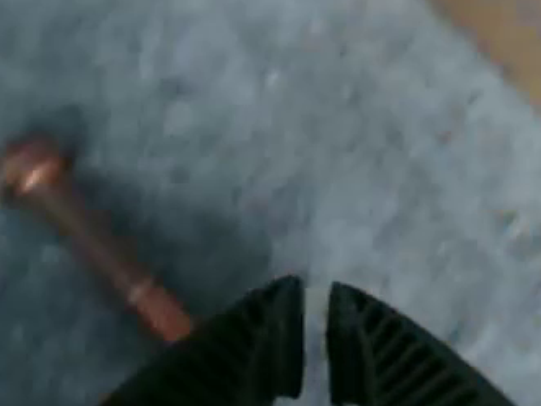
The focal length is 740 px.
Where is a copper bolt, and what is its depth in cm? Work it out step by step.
Pixel: (31, 166)
Edges: (9, 146), (152, 330)
Span in the image = √((152 − 9)² + (330 − 146)²) = 233 px
Actual span ≈ 5.2 cm
Depth = focal length × actual span ÷ span in the image = 740 × 5.2 ÷ 233 = 16.5 cm
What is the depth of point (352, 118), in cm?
21.3
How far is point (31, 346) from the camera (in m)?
0.156
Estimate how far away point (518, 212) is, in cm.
21.7
